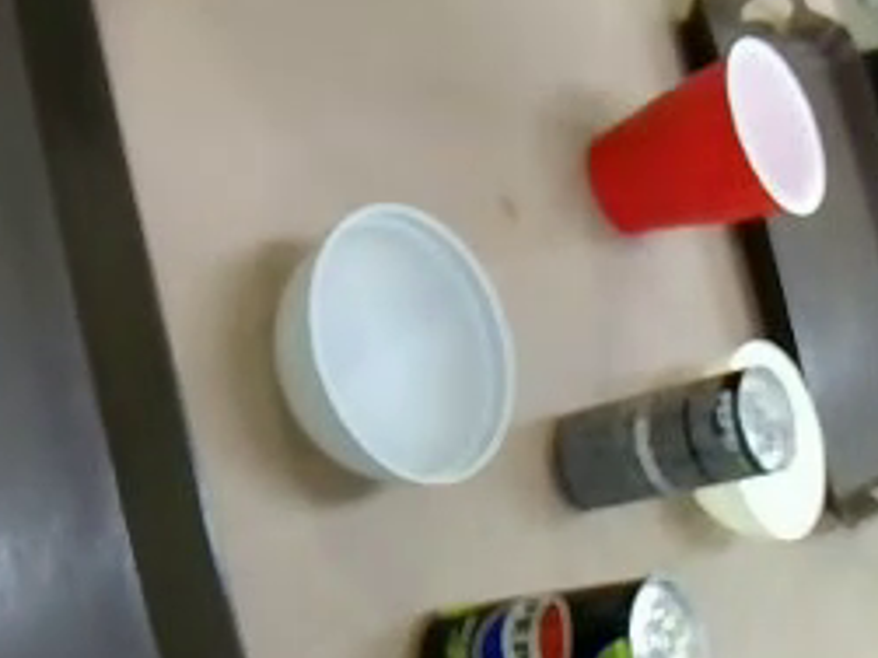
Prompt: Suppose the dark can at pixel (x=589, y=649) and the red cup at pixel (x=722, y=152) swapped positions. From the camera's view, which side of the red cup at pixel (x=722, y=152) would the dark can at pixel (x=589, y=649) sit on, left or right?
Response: right

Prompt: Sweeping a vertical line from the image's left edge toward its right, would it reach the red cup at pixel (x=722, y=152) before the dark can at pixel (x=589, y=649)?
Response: no

